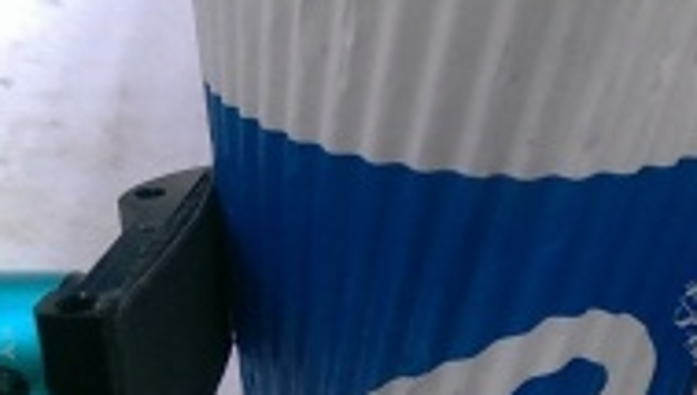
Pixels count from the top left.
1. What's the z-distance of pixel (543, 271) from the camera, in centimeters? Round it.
7cm
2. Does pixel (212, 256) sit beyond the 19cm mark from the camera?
No
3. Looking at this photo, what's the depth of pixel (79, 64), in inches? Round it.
9in
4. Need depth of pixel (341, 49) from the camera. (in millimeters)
65mm
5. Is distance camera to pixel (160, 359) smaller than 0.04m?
No
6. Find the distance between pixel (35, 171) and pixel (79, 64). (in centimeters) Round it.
4cm
